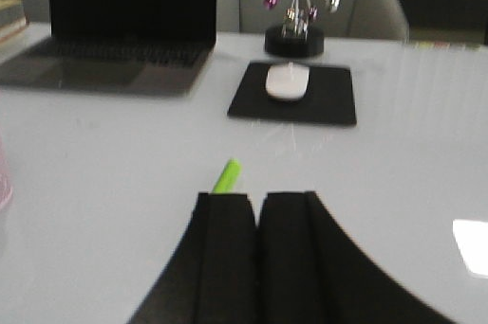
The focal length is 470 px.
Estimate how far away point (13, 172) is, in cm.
47.2
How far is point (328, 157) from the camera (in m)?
0.509
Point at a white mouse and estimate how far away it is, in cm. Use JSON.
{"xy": [287, 80], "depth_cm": 64.8}
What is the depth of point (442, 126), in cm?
58.0
